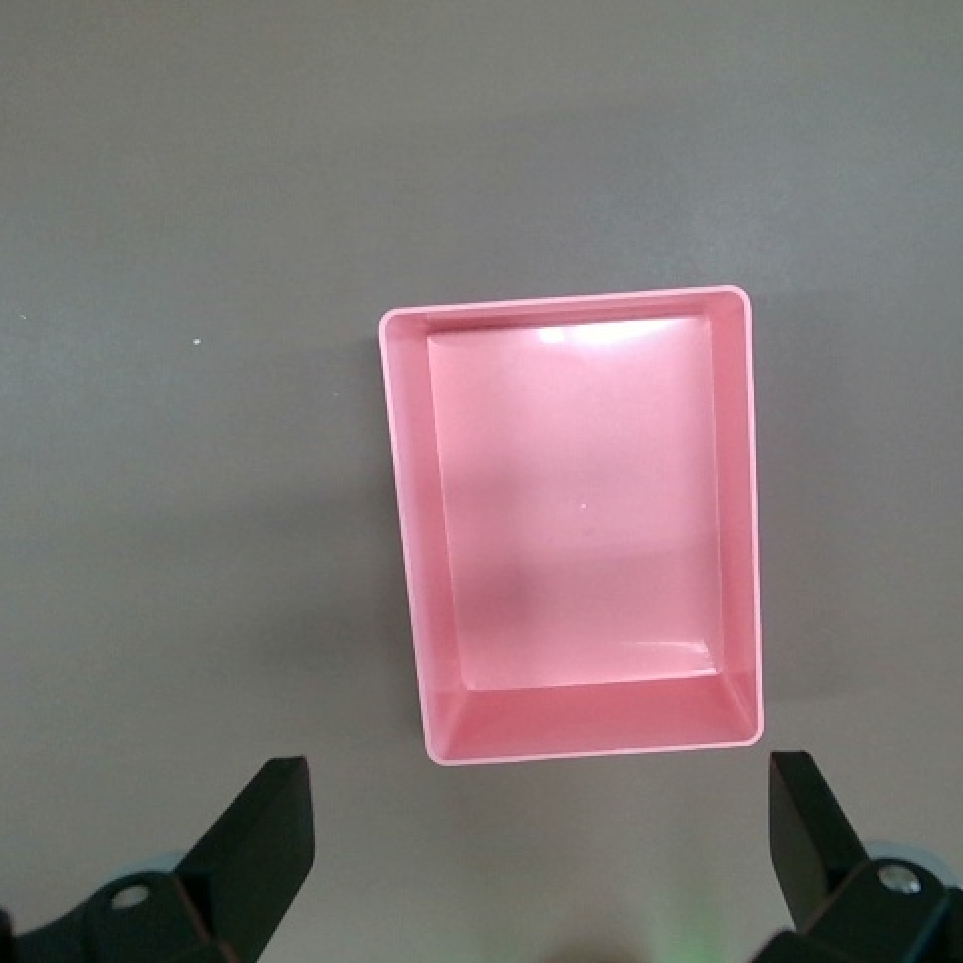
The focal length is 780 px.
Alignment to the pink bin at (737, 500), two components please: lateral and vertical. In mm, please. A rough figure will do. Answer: 120 millimetres to the right and 1 millimetre up
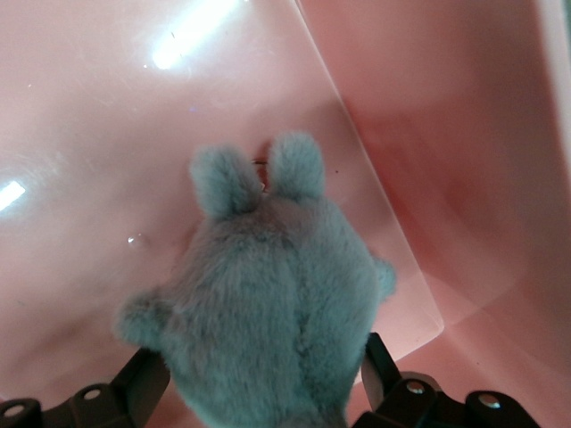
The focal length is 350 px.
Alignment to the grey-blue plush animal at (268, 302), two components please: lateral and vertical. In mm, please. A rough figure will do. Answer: 4 millimetres to the right and 36 millimetres up
